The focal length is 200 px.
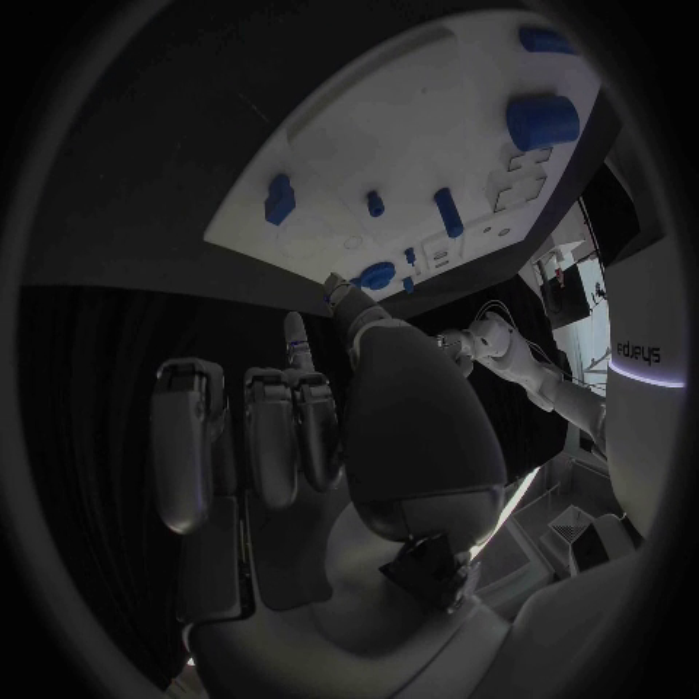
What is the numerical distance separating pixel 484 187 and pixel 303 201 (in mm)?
199

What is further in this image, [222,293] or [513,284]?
[513,284]

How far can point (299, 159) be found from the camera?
0.370ft

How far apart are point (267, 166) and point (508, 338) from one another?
0.560 meters

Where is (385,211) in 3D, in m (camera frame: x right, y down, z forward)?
(0.039, -0.106, 0.169)

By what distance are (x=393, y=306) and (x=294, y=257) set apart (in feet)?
1.346

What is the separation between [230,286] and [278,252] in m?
0.093

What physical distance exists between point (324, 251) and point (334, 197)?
0.254 ft

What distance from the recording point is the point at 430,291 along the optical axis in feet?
1.713

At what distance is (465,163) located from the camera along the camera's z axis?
120 millimetres

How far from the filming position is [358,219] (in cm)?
17.3

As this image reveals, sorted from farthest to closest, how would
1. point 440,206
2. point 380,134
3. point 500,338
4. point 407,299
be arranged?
point 407,299 > point 500,338 > point 440,206 > point 380,134

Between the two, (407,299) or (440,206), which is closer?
(440,206)

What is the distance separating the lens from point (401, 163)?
11.9cm

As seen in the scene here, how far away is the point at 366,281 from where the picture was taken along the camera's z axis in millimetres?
311

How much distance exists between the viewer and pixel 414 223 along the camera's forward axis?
0.193 meters

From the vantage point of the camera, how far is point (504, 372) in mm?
414

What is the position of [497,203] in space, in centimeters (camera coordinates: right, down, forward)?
(16.9, -13.0, 15.4)

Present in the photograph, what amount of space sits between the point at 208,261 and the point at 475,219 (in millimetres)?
345

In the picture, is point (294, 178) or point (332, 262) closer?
point (294, 178)

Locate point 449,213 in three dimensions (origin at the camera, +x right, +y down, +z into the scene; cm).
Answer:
(9.4, -9.8, 14.5)

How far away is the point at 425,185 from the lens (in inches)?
5.60

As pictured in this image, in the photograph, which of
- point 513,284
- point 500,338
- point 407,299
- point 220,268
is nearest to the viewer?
point 220,268
